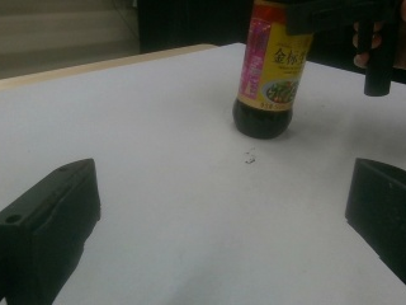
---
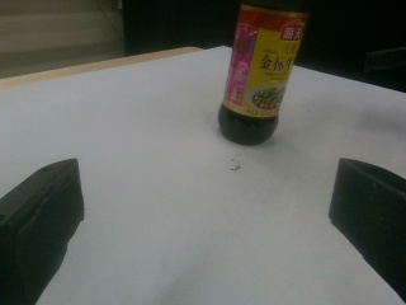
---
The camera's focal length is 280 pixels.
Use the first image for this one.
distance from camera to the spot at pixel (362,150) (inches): 12
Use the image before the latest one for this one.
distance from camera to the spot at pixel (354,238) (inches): 8
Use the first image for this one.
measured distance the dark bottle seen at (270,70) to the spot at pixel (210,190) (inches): 5
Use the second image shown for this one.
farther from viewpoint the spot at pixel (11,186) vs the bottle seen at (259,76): bottle seen at (259,76)
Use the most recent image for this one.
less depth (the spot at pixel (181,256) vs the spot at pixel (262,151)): spot at pixel (181,256)
